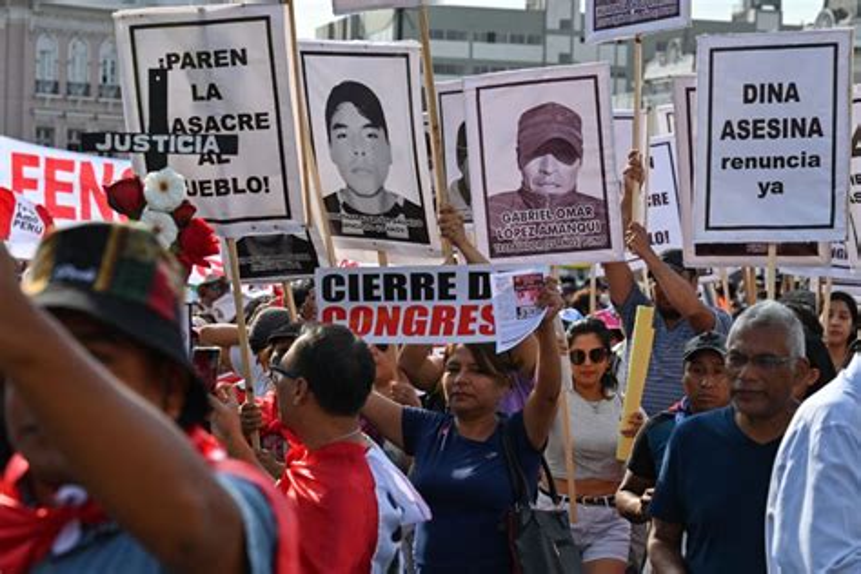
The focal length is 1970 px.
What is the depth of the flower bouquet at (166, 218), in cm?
522.3
